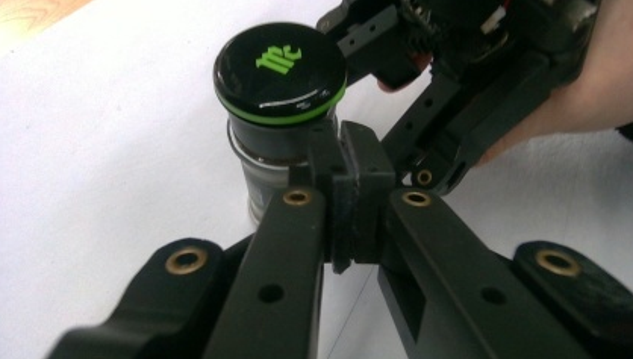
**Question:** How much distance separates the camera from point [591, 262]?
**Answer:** 0.063 m.

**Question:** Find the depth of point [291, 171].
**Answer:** 0.099 m.

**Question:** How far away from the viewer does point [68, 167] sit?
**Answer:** 0.195 m.

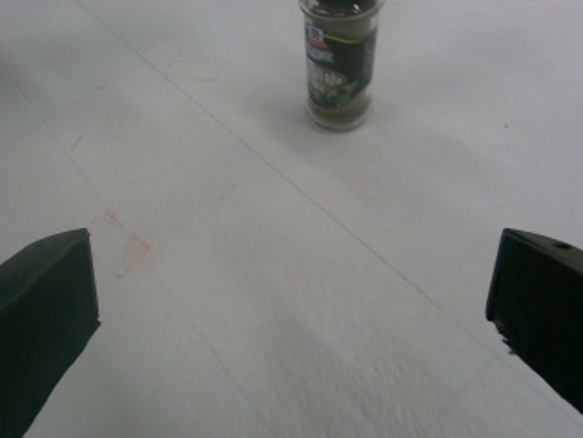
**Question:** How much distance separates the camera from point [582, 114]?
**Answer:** 0.240 m.

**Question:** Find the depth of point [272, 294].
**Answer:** 0.194 m.

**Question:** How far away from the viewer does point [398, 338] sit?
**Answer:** 0.180 m.

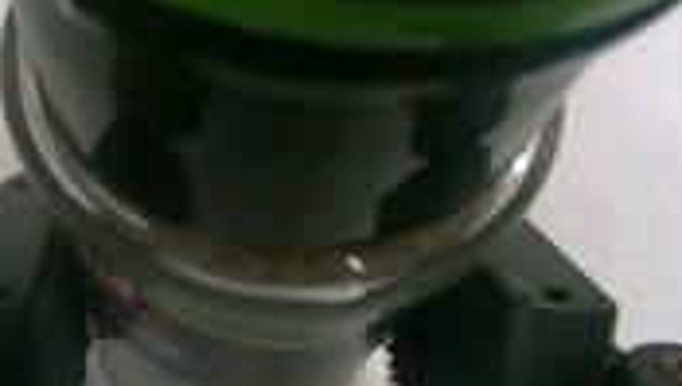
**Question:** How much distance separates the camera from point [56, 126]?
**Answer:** 0.057 m.

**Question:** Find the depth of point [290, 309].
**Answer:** 0.062 m.

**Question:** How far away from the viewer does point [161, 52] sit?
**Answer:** 0.042 m.

